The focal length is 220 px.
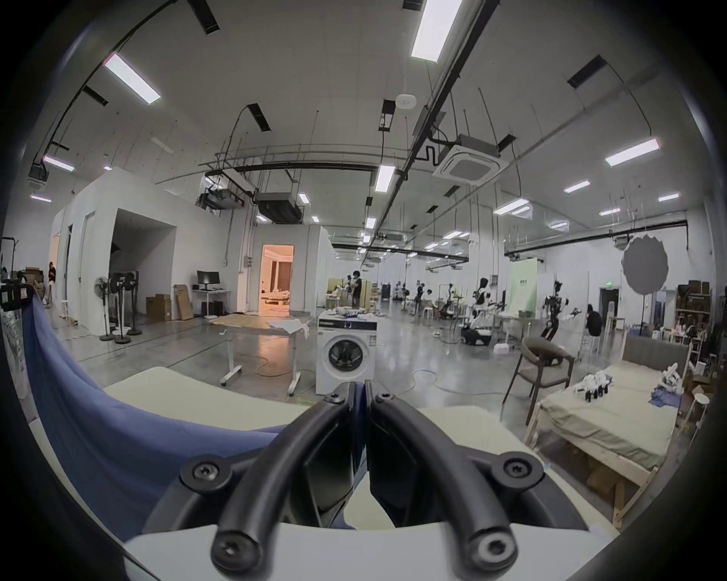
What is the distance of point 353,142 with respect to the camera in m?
5.30

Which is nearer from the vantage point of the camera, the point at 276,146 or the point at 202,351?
the point at 202,351

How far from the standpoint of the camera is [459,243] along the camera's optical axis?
838.7cm

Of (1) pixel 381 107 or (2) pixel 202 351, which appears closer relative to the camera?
(2) pixel 202 351

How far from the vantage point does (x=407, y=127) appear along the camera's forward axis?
445.2 cm

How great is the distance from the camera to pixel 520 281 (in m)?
4.59

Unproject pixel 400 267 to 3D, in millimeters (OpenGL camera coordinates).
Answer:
(1459, 943, -8540)

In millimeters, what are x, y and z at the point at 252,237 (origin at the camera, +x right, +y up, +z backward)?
(-3813, 1838, -6589)

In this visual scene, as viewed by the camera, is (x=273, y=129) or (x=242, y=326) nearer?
(x=242, y=326)

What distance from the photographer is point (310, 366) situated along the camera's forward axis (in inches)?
114.85

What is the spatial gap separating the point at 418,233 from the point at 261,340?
7.59m

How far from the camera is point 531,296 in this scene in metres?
4.06

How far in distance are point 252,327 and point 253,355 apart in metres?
1.47

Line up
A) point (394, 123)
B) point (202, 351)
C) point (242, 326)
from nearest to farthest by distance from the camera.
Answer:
point (242, 326) < point (202, 351) < point (394, 123)

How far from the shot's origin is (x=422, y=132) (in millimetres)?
2729

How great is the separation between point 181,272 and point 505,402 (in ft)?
23.17

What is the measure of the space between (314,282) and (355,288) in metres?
1.41

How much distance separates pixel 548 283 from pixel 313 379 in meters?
5.28

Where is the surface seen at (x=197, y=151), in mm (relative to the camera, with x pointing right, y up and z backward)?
(-5671, 4749, -4821)

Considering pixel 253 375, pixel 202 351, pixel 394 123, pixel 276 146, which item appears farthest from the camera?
pixel 276 146

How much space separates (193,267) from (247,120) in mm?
4316

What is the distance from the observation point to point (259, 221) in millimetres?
6815

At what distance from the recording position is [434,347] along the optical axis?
14.140 ft
